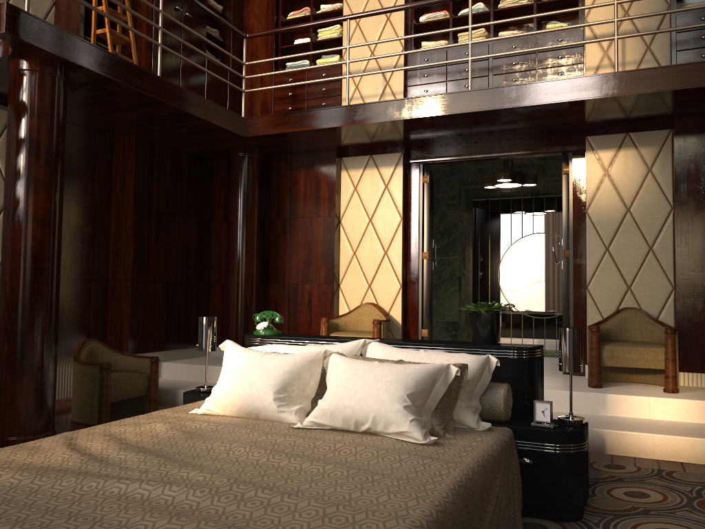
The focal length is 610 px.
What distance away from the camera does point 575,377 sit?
469cm

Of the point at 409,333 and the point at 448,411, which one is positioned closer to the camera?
the point at 448,411

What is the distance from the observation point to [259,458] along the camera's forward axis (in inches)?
72.2

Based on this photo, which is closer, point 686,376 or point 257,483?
point 257,483

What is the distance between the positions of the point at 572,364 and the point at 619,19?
2.69 meters

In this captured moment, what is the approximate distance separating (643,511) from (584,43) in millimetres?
2999

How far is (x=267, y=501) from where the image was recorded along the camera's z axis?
1449mm

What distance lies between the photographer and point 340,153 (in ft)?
18.3

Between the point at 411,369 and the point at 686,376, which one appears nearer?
the point at 411,369

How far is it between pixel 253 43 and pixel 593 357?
4.34 meters

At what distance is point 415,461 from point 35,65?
3.09 metres

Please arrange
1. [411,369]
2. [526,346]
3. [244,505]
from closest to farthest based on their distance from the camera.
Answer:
1. [244,505]
2. [411,369]
3. [526,346]

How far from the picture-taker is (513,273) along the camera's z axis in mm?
6791

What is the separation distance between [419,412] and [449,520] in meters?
0.69

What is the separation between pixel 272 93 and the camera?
5.98 metres

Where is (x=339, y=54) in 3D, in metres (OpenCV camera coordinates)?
(-0.13, -2.08, 6.07)

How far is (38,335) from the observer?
342 cm

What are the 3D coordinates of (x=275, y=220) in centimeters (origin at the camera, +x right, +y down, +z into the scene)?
(-72, -41, 572)

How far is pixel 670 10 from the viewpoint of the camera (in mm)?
3913

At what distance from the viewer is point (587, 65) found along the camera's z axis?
15.7 feet

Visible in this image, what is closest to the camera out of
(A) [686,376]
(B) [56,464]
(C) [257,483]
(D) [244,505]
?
(D) [244,505]

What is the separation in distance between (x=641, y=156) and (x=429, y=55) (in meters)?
1.97

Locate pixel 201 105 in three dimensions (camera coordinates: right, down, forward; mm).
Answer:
(-1140, -1202, 4606)
